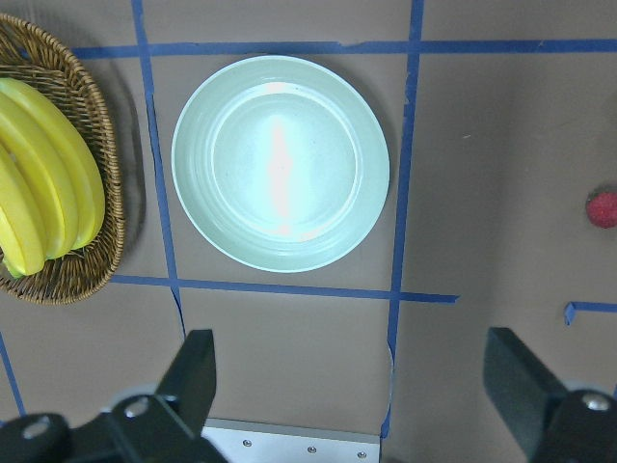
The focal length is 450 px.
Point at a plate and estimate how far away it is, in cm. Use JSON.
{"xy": [281, 163], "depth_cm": 41.7}
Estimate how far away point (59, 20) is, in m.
0.403
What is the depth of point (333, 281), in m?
0.463
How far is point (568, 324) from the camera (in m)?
0.445
